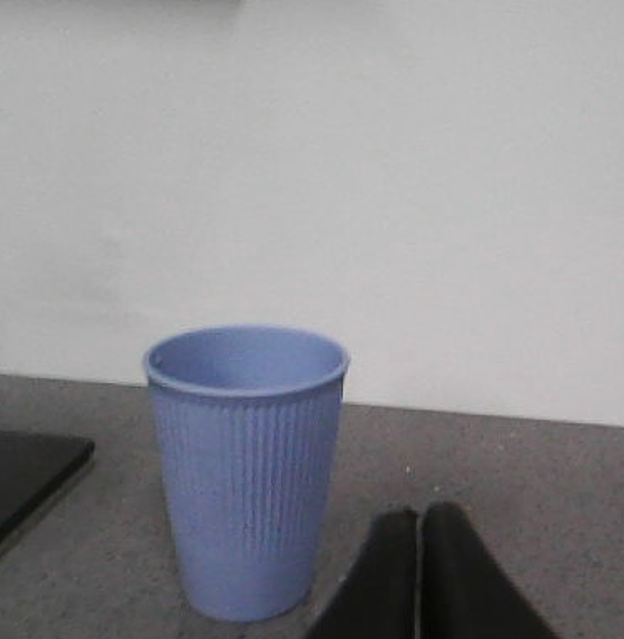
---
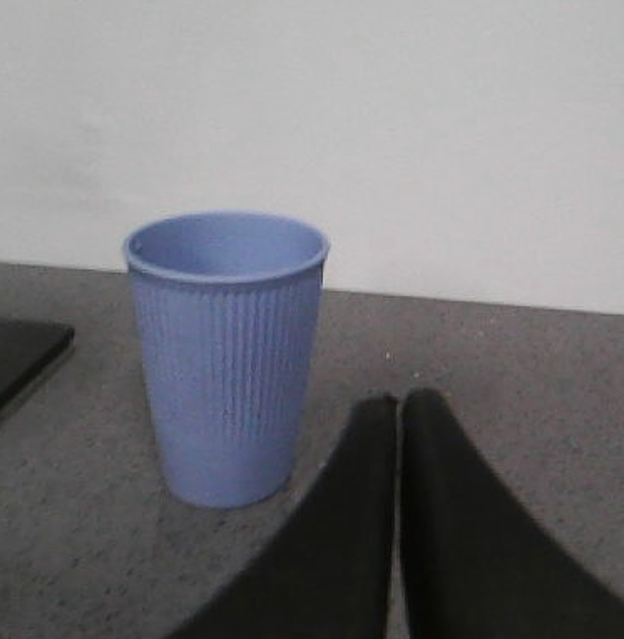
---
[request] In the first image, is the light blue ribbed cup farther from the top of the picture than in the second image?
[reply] yes
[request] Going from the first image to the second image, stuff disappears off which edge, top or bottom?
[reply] top
